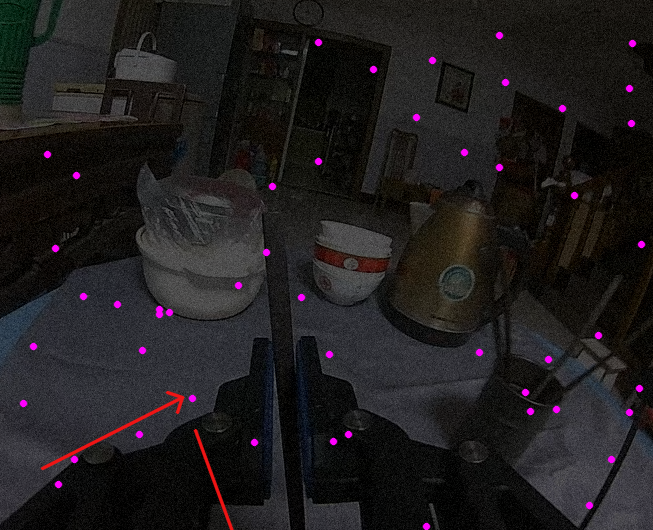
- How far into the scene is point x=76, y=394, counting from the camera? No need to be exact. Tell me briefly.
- About 1 foot.
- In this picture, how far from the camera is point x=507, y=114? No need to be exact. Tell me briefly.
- Around 15 feet.
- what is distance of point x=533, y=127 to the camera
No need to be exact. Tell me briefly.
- Close to 15 feet.
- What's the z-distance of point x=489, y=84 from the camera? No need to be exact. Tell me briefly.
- About 14 feet from the camera.
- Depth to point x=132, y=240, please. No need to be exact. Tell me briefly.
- 2 feet, roughly.
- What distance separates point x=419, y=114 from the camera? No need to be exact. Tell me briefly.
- It's roughly 15 feet from the lens.
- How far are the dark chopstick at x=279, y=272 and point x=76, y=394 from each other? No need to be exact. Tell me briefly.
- About 1 foot apart.
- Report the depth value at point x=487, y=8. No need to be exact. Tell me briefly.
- That's 11 feet.
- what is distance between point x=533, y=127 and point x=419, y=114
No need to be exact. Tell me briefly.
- They're about 6 feet apart.
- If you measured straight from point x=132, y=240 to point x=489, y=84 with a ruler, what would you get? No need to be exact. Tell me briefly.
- Around 16 feet.
